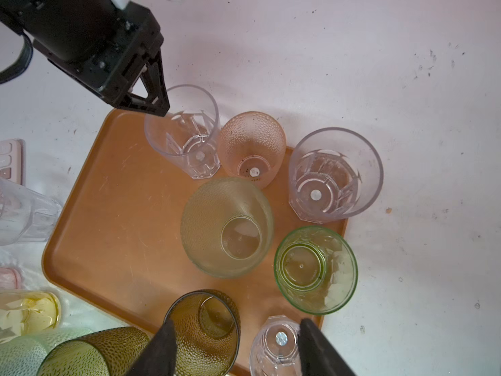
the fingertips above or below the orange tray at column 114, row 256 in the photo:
below
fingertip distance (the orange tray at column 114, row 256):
278 millimeters
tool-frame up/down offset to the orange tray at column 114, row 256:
119 millimeters down
